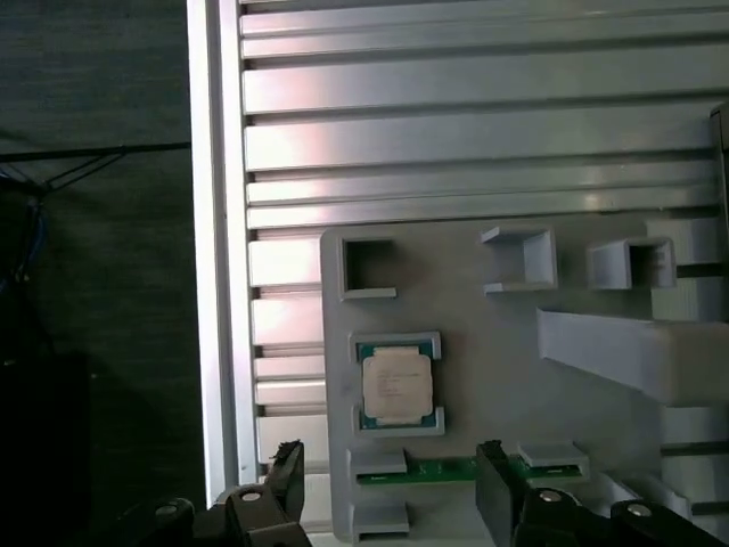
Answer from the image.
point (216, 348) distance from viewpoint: 12.1 inches
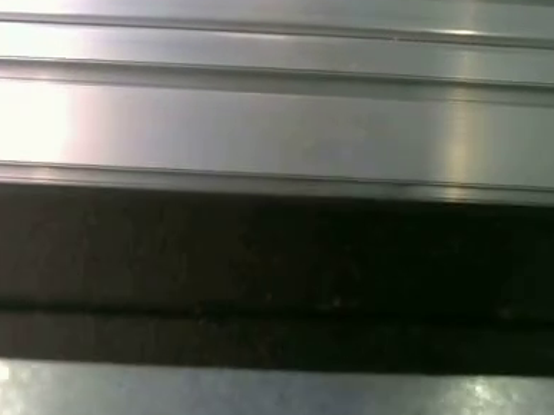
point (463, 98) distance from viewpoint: 8.6 inches
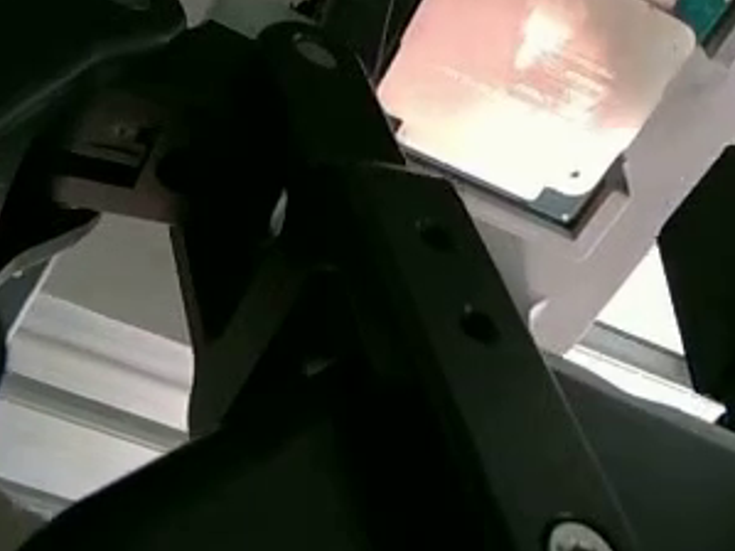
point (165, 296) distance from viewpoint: 8.6 inches
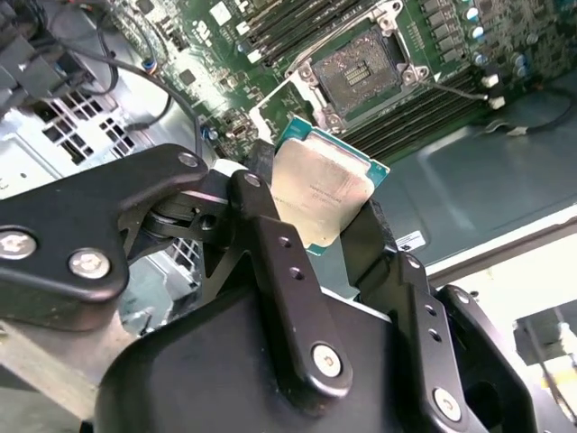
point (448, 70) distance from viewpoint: 11.5 inches
